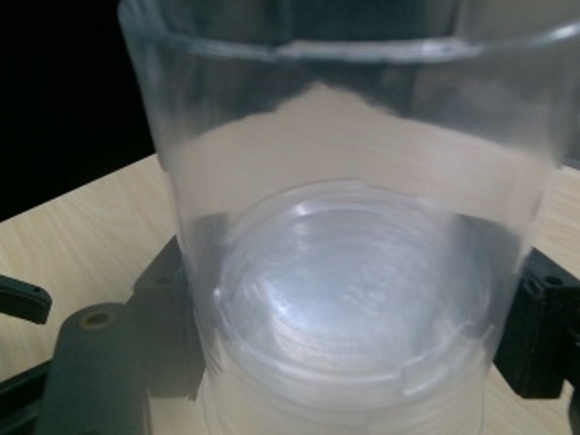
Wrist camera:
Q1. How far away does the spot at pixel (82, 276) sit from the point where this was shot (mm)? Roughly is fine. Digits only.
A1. 343

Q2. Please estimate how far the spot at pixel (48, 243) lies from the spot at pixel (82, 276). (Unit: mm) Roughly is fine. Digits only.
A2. 72

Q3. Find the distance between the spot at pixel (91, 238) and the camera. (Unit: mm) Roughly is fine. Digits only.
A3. 382

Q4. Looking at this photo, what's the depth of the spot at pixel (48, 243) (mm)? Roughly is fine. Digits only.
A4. 384

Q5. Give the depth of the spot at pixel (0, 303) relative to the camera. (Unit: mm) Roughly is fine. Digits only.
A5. 242

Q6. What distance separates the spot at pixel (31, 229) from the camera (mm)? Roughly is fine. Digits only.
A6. 406

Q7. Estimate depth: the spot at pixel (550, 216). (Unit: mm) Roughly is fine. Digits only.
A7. 331

